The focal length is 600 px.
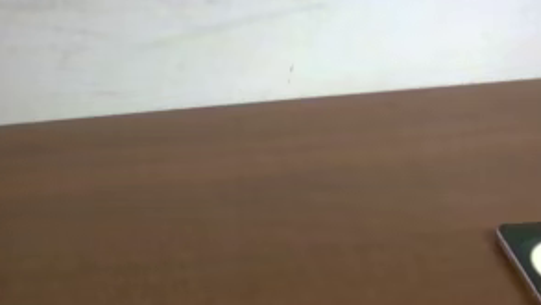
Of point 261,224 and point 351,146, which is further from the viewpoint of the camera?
point 351,146

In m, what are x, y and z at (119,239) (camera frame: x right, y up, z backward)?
(-0.111, -0.063, -0.427)

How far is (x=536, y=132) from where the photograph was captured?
0.567m

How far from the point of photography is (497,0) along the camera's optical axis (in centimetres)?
63.2

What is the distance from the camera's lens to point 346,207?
0.460m

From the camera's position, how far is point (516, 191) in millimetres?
478

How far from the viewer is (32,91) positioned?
59.0 cm

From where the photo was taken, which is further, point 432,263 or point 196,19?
point 196,19

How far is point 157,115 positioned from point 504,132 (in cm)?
33.1

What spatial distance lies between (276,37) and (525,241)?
1.015 ft

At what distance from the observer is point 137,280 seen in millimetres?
386

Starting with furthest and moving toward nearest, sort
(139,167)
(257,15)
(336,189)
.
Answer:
(257,15)
(139,167)
(336,189)

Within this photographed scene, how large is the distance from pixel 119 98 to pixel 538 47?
0.437 metres

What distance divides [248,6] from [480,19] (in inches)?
9.29

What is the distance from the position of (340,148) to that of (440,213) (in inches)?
4.79

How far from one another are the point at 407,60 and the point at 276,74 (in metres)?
0.136

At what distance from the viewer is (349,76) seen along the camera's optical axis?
25.25 inches

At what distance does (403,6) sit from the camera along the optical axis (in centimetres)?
61.8

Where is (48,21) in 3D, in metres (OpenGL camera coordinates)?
(-0.210, 0.124, -0.564)

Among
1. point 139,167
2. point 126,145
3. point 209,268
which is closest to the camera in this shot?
point 209,268

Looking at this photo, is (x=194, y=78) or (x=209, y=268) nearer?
(x=209, y=268)

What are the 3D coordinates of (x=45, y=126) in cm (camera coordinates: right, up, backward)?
(-23.0, 2.7, -59.8)

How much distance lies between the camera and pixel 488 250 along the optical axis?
412mm
